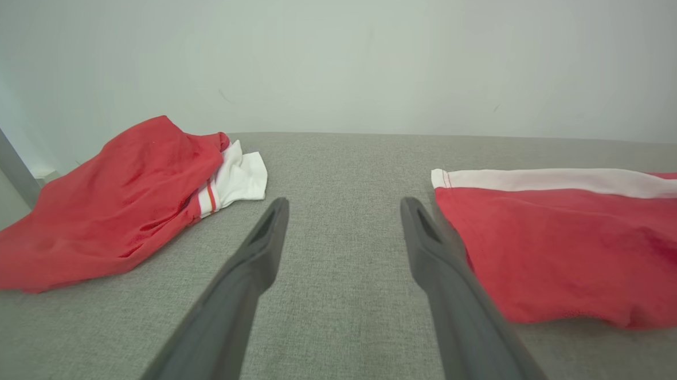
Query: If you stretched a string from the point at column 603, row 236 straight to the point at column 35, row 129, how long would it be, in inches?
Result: Around 45.1 in
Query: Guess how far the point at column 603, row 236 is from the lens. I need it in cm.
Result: Around 19.4 cm
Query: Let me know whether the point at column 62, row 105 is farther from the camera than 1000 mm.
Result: No
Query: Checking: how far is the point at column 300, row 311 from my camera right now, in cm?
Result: Around 18.9 cm
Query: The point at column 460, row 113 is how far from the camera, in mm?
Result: Around 590 mm
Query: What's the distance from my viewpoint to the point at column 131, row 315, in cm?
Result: Around 19.2 cm
